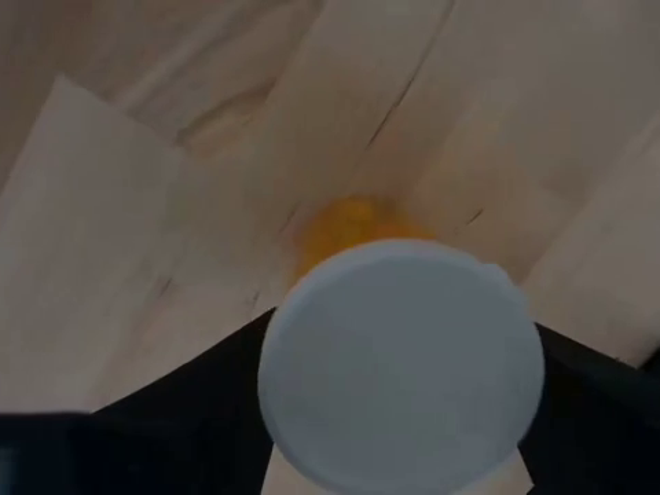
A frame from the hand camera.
Relative to the camera, the point at [376, 140] sits at a depth of 125 mm.
Taking depth into account, the white cap at [399, 365] and the point at [396, 51] are 86 mm apart.
When the white cap at [399, 365] and the point at [575, 26] are compared by distance to the camera, the closer is the white cap at [399, 365].
Of the point at [396, 51] and the point at [156, 321], the more remote from the camera is the point at [156, 321].
The point at [242, 105] has a depth from the camera of 121 mm.
The distance from the camera to the point at [235, 168] is 126 mm.
Relative to the camera, the point at [648, 36] sits at a depth of 117 mm.
